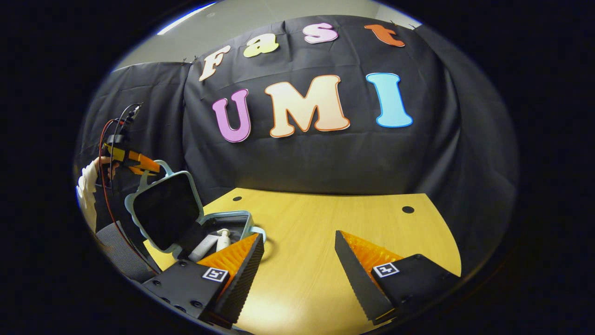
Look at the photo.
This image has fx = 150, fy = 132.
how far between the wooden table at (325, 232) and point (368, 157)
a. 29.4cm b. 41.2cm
b.

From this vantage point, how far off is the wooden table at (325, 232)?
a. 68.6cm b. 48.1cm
b.

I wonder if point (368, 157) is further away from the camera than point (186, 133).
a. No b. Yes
a.

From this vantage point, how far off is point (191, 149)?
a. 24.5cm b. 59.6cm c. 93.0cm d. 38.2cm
c.

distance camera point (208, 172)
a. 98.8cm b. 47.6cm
a.

